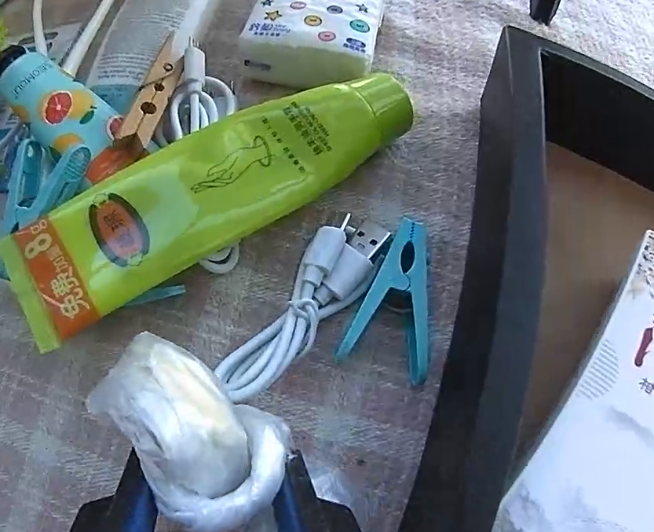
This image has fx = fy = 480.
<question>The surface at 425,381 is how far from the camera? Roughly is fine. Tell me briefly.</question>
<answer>Looks like 0.16 m.</answer>
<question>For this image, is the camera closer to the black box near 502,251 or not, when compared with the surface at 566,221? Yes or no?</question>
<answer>Yes.</answer>
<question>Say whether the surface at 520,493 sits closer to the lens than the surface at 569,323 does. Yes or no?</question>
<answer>Yes.</answer>
